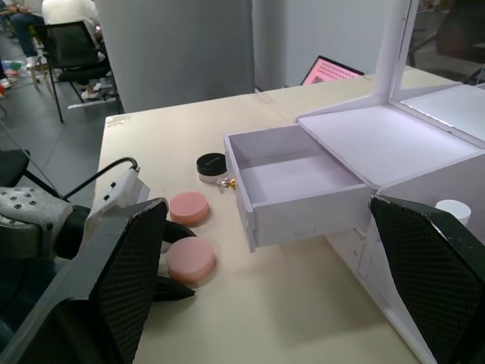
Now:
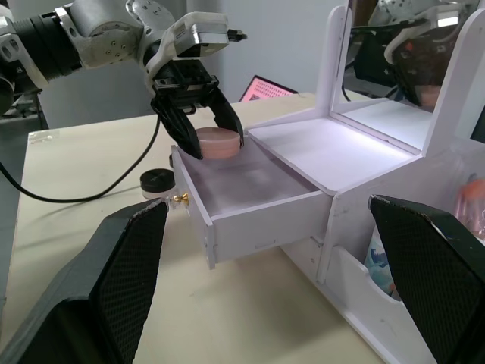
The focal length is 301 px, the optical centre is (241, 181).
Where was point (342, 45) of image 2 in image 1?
[406, 26]
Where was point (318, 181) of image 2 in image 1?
[362, 174]
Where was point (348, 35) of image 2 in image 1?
[414, 13]
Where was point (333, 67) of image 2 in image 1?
[395, 50]
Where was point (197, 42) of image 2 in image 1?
moved
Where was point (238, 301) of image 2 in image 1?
[278, 284]
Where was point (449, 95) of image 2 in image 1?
out of view
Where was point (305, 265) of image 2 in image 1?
[348, 256]
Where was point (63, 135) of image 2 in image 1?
[134, 120]
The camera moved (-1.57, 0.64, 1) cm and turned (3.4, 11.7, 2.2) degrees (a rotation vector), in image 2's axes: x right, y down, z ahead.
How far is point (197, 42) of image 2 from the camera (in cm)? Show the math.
Same point in image 1: it moved, so can't triangulate
Depth ≈ 23.0 cm
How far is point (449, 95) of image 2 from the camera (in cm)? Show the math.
Same point in image 1: out of view, so can't triangulate
Depth ≈ 24.0 cm
